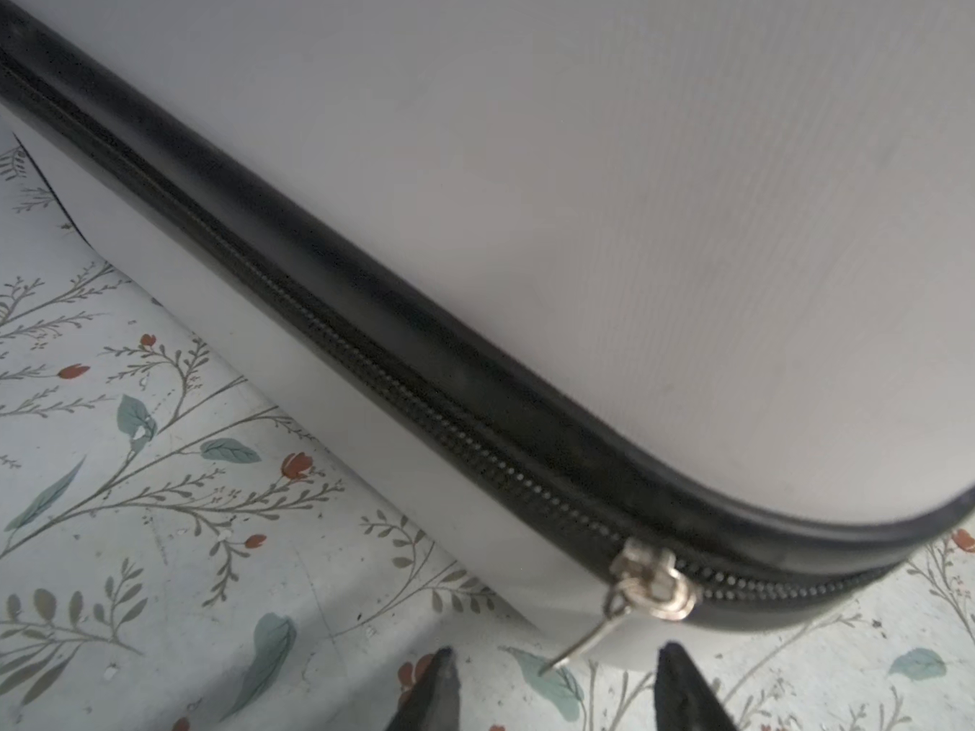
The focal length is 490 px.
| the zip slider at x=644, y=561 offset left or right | 0.014 m right. |
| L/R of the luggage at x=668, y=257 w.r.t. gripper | Right. |
